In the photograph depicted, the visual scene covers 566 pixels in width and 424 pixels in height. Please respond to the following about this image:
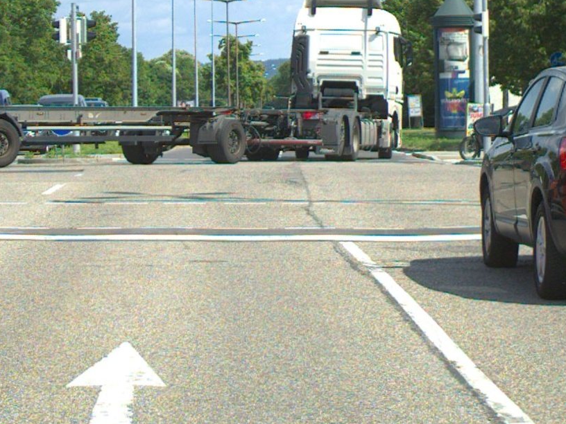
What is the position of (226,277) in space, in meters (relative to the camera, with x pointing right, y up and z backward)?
(-0.42, -0.49, -17.76)

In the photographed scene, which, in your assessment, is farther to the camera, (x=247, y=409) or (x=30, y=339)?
(x=30, y=339)

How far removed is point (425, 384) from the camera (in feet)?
38.4

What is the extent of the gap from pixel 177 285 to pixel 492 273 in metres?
2.59

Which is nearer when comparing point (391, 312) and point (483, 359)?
point (483, 359)

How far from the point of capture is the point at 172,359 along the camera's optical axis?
501 inches

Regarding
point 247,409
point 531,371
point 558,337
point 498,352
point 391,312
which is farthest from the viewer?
point 391,312

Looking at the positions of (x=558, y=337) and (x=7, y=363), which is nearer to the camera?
(x=7, y=363)

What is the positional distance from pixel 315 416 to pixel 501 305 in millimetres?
5320

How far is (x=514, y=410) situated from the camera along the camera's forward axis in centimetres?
1078

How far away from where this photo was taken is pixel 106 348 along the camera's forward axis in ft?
43.0

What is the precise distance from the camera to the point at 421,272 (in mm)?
18158

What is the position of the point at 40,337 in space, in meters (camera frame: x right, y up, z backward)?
(-1.41, -0.72, -13.85)

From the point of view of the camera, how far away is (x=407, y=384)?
38.3 feet

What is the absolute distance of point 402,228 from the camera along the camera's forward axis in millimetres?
23614

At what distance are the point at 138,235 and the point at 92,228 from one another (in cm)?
150

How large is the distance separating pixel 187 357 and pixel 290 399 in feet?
6.08

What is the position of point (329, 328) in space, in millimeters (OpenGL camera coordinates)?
(273, -688, -14246)

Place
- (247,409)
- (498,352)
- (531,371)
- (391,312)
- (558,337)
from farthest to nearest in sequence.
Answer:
(391,312) → (558,337) → (498,352) → (531,371) → (247,409)

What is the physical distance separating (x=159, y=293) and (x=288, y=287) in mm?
1055

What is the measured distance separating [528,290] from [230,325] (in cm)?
317

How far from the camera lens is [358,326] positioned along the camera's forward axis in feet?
46.9

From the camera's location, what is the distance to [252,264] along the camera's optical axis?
749 inches
